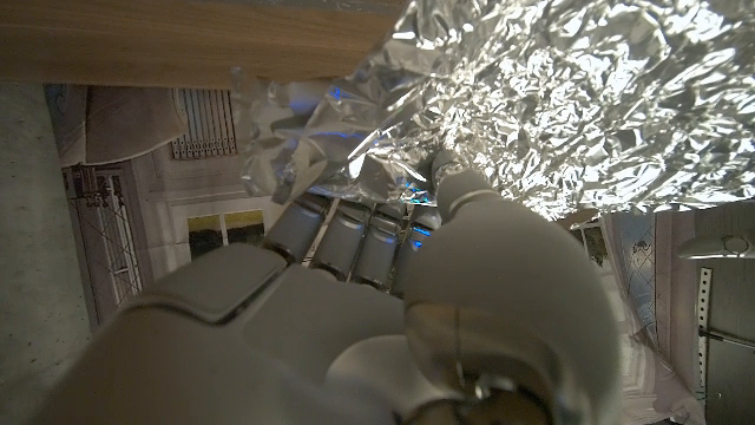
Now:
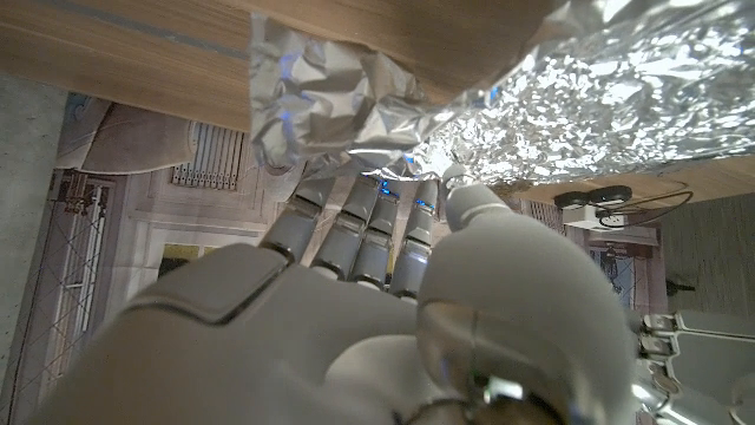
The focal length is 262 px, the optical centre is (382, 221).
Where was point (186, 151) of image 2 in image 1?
[178, 123]
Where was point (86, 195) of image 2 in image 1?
[100, 187]
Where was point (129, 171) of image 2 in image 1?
[130, 156]
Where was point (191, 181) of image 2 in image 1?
[192, 153]
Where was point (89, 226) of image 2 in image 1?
[113, 215]
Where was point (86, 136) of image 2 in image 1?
[78, 128]
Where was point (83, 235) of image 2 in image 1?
[111, 225]
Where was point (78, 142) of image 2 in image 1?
[73, 136]
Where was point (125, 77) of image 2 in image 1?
[91, 53]
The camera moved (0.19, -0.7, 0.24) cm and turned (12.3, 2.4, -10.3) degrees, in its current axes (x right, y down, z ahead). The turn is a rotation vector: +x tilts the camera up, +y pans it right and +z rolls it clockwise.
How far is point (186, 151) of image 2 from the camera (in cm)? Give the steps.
Match in image 1: (178, 123)
Lens distortion: small
Corrected for the turn = (178, 123) rotated by (-12.3, -2.4, 10.3) degrees = (190, 147)
Parallax in x = 190 - 186 = 4 px, too small to triangulate
Depth ≈ 58.4 cm
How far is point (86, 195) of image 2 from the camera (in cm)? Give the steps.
Match in image 1: (100, 187)
Lens distortion: small
Corrected for the turn = (100, 187) rotated by (-12.3, -2.4, 10.3) degrees = (89, 191)
Parallax in y = 191 - 195 = -4 px, too small to triangulate
Depth ≈ 51.9 cm
